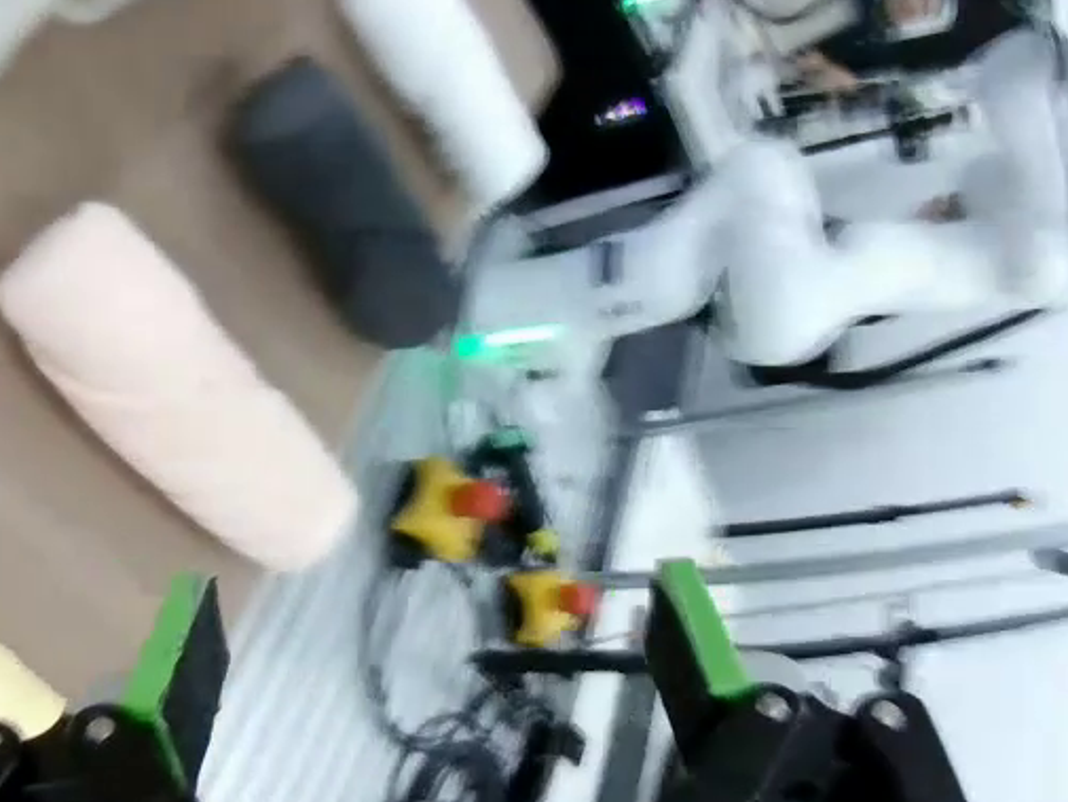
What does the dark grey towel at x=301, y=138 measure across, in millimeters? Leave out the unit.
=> 73
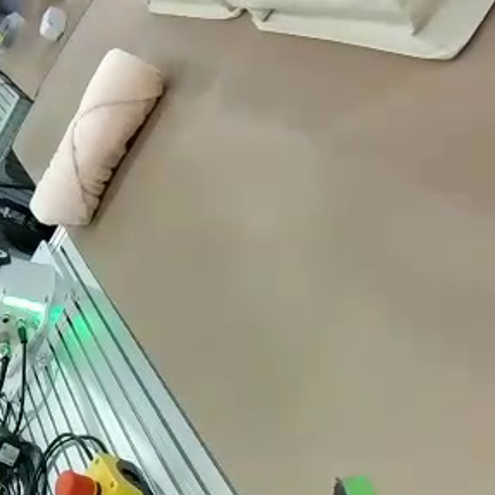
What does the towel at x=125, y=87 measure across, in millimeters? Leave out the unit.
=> 70
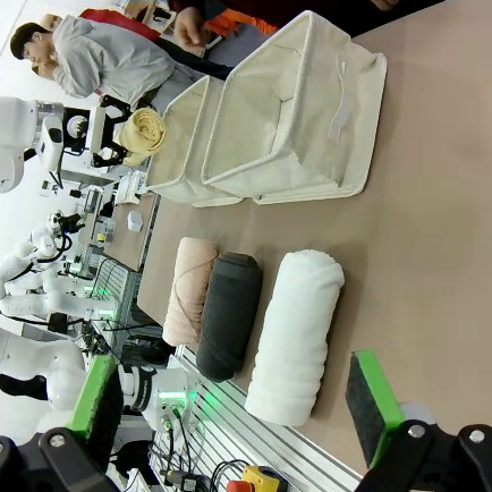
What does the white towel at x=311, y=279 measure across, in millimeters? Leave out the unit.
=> 78
